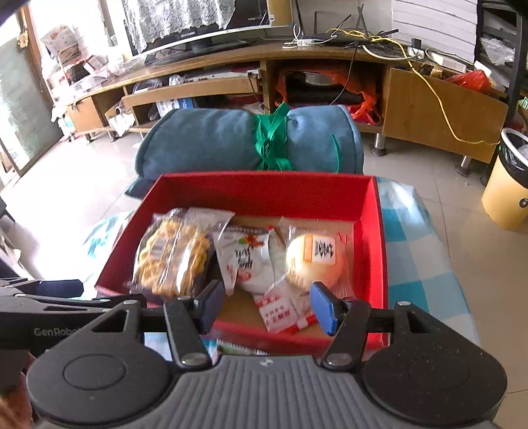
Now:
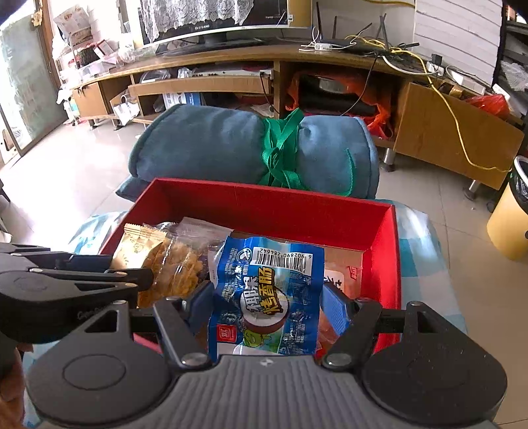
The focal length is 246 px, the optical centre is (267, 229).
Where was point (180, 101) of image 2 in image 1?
[173, 107]
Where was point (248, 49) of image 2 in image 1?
[234, 52]
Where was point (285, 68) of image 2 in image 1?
[271, 67]
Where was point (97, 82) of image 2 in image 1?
[91, 97]
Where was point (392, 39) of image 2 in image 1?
[371, 28]
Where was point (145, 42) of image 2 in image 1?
[134, 53]
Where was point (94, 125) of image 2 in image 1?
[91, 139]
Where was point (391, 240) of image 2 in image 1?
[374, 207]
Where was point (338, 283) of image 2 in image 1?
[330, 246]
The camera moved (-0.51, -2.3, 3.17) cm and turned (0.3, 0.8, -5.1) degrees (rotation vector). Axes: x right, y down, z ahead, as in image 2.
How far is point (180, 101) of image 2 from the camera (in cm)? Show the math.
In image 1: (173, 107)
Lens distortion: too large to triangulate
Estimated depth ≈ 91.9 cm
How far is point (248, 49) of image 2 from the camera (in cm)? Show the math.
In image 1: (234, 52)
Lens distortion: too large to triangulate
Estimated depth ≈ 69.1 cm
